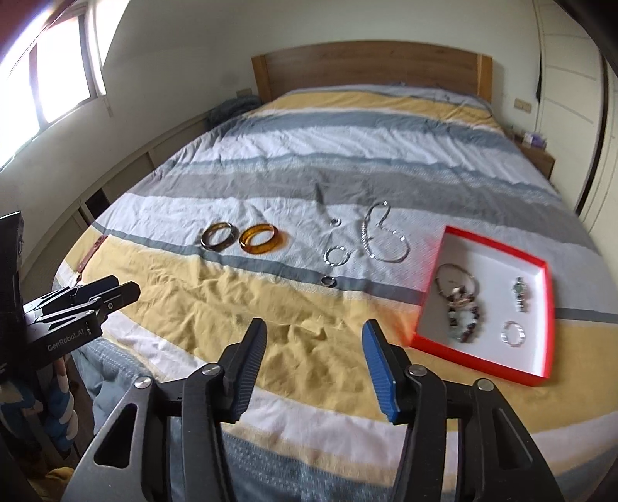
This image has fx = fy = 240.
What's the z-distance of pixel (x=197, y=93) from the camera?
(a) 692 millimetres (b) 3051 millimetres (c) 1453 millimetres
(c) 1453 millimetres
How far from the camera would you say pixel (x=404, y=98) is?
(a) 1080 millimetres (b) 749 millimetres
(a) 1080 millimetres
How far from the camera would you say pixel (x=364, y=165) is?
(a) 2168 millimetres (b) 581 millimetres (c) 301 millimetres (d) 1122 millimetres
(b) 581 millimetres
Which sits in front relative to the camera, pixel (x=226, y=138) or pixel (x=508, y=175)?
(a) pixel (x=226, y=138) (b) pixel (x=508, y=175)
(b) pixel (x=508, y=175)
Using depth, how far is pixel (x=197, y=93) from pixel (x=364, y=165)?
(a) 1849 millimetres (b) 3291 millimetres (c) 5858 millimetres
(a) 1849 millimetres
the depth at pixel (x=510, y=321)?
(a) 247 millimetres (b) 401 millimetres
(a) 247 millimetres
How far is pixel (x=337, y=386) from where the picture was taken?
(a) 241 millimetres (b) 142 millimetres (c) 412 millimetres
(a) 241 millimetres
